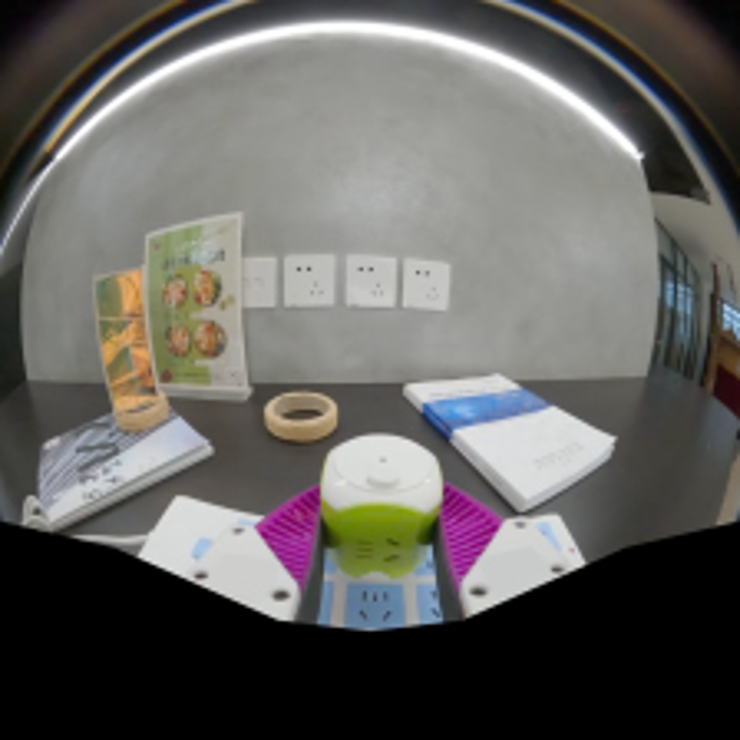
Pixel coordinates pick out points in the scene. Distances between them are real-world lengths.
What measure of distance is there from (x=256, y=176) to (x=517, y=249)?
52.5 centimetres

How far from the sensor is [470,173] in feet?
1.454

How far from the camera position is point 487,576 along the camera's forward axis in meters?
0.065

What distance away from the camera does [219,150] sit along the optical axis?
36.5cm

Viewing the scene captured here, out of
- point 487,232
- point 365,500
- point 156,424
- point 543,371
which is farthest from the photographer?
point 543,371

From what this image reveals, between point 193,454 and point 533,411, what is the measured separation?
0.487 metres

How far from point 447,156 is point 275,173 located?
1.059 feet

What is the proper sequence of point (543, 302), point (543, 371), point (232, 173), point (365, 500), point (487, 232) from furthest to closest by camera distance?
point (543, 371) > point (543, 302) > point (487, 232) > point (232, 173) > point (365, 500)

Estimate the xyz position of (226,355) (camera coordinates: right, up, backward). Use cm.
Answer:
(-24.2, 2.4, -44.4)

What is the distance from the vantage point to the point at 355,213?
449 millimetres

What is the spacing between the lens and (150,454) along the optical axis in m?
0.263

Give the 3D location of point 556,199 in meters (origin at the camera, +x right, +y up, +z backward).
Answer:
(0.431, 0.392, -0.472)

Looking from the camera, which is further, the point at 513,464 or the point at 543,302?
the point at 543,302

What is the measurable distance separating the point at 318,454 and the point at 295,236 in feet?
1.170

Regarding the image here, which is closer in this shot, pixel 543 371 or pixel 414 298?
pixel 414 298

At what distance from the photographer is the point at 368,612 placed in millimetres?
121

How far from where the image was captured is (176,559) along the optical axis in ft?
0.413

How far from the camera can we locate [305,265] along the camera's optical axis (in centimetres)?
46.5

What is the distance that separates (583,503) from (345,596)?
267 mm

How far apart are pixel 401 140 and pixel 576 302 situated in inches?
21.16

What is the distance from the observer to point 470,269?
506 mm

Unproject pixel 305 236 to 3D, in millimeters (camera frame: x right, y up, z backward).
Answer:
(-112, 228, -452)

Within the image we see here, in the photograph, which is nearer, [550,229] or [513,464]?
[513,464]
